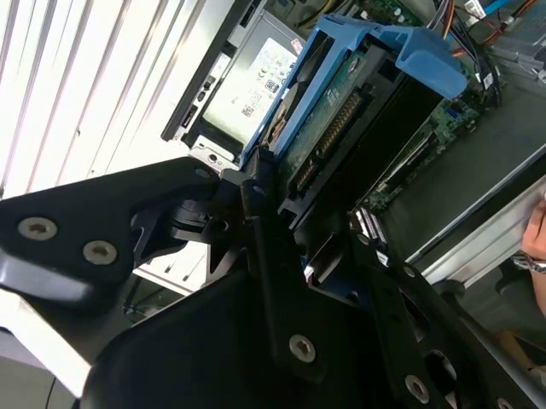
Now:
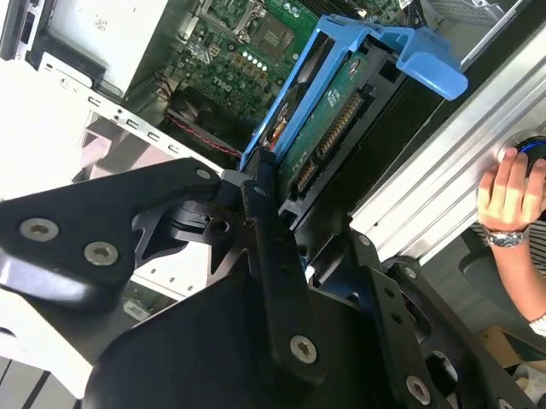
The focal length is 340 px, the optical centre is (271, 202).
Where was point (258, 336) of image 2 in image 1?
on the gripper
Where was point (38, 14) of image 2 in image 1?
[200, 108]
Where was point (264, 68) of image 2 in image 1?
hidden
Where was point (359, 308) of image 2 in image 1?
on the gripper
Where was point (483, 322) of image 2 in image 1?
[495, 327]
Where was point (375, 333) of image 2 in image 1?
on the gripper
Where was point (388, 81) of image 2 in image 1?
moved
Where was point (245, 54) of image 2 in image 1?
hidden
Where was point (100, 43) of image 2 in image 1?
[242, 127]
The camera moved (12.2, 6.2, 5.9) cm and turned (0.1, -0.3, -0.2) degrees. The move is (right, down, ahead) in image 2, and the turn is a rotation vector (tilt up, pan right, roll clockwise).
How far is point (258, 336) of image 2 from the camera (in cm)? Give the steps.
Match in image 1: it moves with the camera, so can't triangulate
Estimated depth ~ 6.7 cm
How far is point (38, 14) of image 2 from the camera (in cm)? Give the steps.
Match in image 1: (200, 108)
Lens distortion: small
Corrected for the turn = (200, 108) rotated by (-0.1, 0.3, 0.2) degrees = (202, 108)
Disparity in x = 202 - 38 = 164 px
Pixels from centre = 202 - 271 = -69 px
Depth = (focal length * move right - pixels from centre * move ahead) / disparity = (340 * 12.2 - (-69) * 5.9) / 164 = (4148 - (-407.1)) / 164 = 4555.1 / 164 = 27.8 cm
